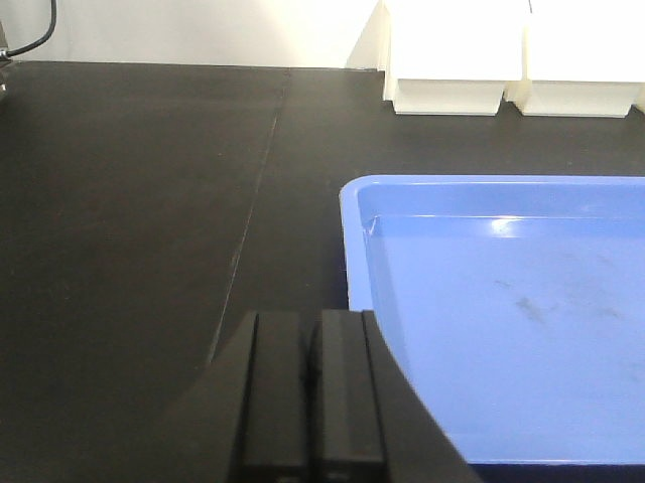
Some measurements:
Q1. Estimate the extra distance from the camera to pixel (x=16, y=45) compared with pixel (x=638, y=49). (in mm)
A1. Approximately 189 mm.

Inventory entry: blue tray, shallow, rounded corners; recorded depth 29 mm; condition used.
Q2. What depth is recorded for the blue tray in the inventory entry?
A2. 29 mm

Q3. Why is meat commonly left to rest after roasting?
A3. Resting allows the juices to redistribute, so that less liquid is lost when the meat is carved.

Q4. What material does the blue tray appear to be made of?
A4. Smooth plastic

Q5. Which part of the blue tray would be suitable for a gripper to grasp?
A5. Its raised rim

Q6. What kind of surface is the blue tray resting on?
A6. A dark, flat surface

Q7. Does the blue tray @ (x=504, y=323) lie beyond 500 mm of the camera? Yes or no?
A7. No.

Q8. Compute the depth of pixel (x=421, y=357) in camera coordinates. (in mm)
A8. Approximately 304 mm.

